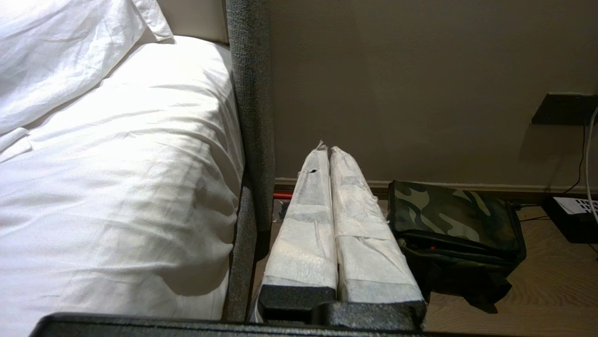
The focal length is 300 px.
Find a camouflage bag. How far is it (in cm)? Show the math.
Position in the image: (455, 226)
Opposite edges: (445, 293), (462, 190)
Size in pixels = sqrt((462 - 445)**2 + (293 - 190)**2) = 104 px
True size ~ 27.9 cm
Distance = focal length * true size / size in pixels = 300 * 27.9 / 104 = 80.5 cm
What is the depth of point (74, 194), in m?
0.258
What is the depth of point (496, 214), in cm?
78.1
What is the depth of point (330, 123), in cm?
87.3
